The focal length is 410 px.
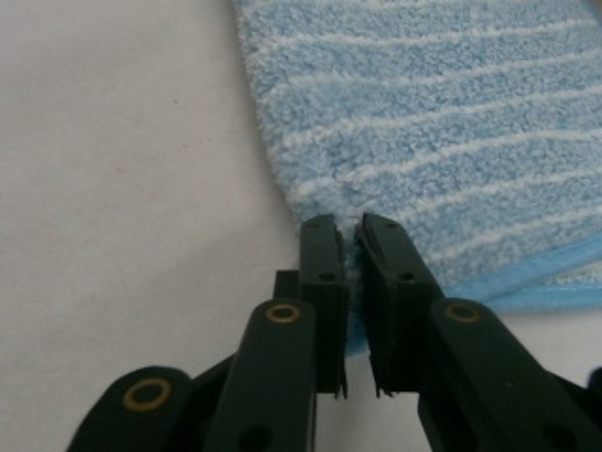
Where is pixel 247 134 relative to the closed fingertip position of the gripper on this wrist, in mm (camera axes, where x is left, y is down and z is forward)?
(28, -36, 13)

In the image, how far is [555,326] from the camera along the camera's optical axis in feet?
0.413

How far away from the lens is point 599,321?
0.428 feet

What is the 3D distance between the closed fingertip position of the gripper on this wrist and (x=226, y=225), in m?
0.033

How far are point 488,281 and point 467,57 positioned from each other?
6.9 cm

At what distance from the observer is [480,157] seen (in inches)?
4.13

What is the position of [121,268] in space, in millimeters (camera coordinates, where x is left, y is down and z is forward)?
(46, 11, 104)

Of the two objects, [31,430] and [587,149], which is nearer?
[31,430]

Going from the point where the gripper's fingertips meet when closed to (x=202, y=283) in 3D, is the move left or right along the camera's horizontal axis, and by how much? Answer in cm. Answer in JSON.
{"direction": "left", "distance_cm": 3.7}

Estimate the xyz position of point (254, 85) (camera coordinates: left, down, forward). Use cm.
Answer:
(1.2, -3.6, 10.4)

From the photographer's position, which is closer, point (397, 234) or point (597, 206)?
point (397, 234)

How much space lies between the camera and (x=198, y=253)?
110mm

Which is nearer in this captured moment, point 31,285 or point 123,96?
point 31,285

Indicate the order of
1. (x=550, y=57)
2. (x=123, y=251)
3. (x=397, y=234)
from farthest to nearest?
(x=550, y=57)
(x=123, y=251)
(x=397, y=234)

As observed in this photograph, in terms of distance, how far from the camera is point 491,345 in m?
0.060

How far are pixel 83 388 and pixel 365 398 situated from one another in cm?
6.8

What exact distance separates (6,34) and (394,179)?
120 millimetres

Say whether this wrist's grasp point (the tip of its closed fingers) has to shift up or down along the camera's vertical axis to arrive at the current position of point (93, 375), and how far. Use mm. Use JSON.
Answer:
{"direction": "down", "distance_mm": 27}

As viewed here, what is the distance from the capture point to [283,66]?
102 millimetres

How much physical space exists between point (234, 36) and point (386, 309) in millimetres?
109

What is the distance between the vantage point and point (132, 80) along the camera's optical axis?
124mm

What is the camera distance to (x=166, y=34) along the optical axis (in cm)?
13.3

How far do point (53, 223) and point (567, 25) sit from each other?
0.182 m

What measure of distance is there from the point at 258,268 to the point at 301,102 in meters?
0.045

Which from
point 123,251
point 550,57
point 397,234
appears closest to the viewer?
point 397,234

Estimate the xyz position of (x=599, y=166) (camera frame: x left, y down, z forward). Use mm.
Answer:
(-92, -18, 123)

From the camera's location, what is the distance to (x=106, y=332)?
9.8cm
